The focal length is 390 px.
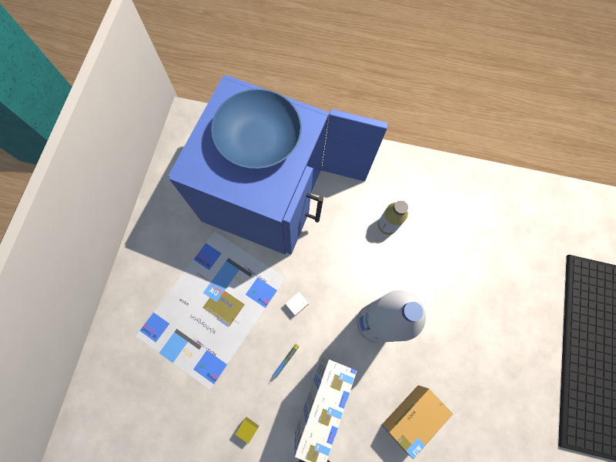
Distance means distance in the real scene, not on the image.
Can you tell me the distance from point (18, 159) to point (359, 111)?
60.36 inches

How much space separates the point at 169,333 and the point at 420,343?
573mm

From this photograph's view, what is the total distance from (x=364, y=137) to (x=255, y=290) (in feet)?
1.403

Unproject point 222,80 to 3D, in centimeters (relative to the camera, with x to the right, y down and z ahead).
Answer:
(-17.2, -30.1, 78.4)

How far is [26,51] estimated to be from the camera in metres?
1.251

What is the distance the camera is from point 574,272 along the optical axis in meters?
0.942

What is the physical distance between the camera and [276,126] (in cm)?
75.3

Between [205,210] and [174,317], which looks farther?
[174,317]

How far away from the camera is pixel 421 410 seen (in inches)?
31.02

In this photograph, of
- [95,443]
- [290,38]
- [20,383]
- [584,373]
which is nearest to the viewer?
[20,383]

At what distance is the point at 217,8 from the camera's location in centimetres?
199.9

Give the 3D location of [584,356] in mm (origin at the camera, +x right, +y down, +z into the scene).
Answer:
(625, 283, 887)

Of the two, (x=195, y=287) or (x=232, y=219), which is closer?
(x=232, y=219)

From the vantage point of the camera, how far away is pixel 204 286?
924 millimetres

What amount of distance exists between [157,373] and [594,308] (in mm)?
1014

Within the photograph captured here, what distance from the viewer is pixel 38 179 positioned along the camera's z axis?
646mm

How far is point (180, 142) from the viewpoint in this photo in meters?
1.028

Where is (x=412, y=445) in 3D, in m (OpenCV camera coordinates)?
(0.205, 0.421, 0.770)

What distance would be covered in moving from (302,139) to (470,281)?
1.763 ft

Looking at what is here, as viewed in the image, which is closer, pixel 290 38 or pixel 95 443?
pixel 95 443

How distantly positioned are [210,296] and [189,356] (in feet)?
0.452

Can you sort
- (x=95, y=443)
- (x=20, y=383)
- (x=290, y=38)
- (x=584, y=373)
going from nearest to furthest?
(x=20, y=383)
(x=95, y=443)
(x=584, y=373)
(x=290, y=38)

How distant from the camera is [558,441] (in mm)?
849
